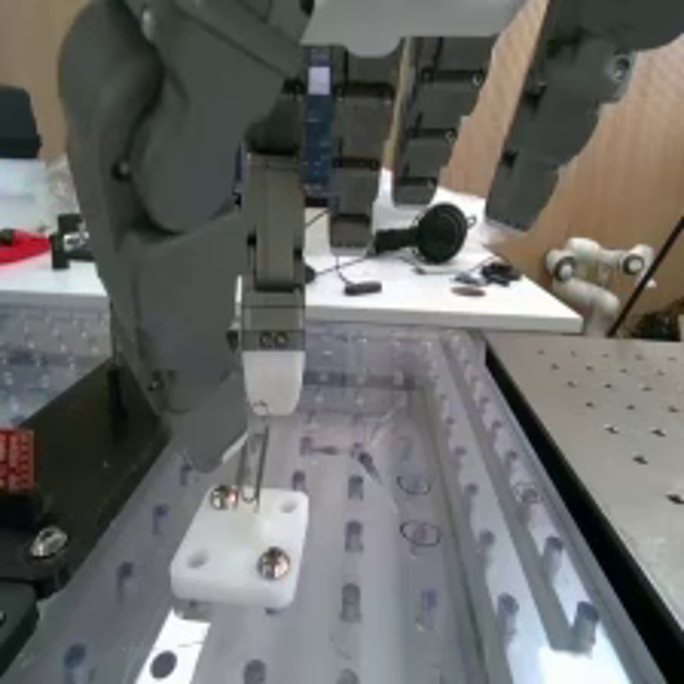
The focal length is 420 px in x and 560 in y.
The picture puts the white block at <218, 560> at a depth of 13.3 centimetres.
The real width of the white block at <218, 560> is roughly 3.8 centimetres.
